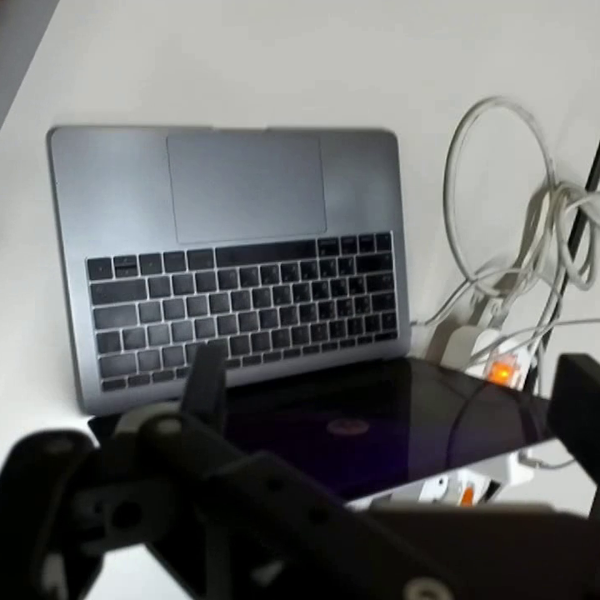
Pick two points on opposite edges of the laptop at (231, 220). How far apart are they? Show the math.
Physical size ≈ 20.8 cm
Opposite edges: (221, 129), (250, 382)
Size in the image = √((250 − 221)² + (382 − 129)²) = 255 px
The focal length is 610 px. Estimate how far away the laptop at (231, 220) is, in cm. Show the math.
Distance = focal length × physical size / size in the image = 610 × 20.8 / 255 = 49.8 cm
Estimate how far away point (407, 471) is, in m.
0.341
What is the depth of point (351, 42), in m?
0.545
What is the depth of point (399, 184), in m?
0.571
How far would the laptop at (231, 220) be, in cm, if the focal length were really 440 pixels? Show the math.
Distance = focal length × physical size / size in the image = 440 × 20.8 / 255 = 35.9 cm
